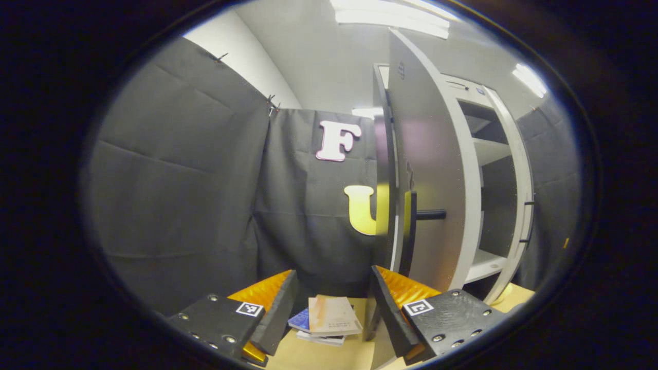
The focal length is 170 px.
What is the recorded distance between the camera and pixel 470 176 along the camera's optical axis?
95 mm

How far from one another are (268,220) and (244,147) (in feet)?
1.558

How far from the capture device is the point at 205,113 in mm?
514

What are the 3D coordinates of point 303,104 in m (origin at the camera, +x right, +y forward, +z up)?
(-0.470, 2.529, 1.672)

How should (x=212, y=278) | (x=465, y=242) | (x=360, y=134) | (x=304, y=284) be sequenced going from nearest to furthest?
(x=465, y=242) < (x=212, y=278) < (x=304, y=284) < (x=360, y=134)

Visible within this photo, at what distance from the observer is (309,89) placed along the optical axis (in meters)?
2.124

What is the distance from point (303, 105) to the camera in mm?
2583

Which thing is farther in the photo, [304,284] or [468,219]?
[304,284]

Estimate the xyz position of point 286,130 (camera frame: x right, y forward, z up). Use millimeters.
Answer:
(-291, 1011, 435)

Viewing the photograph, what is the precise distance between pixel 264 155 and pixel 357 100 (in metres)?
2.215

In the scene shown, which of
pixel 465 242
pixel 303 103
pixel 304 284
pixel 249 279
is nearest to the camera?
pixel 465 242

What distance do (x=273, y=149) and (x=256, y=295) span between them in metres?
0.980

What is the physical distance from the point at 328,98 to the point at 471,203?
2.860m

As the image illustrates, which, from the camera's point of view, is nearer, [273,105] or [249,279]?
[249,279]

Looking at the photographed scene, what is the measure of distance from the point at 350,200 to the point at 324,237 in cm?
26.6

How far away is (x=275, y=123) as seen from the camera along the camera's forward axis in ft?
3.334

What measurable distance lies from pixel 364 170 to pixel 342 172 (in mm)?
138

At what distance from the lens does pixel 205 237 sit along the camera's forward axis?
498 mm

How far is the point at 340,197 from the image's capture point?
906mm

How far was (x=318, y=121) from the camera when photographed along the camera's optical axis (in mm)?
1078

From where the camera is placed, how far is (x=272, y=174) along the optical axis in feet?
2.965

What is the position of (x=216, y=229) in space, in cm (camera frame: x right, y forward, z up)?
(-48.7, 55.9, -20.3)

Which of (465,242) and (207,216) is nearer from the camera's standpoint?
(465,242)
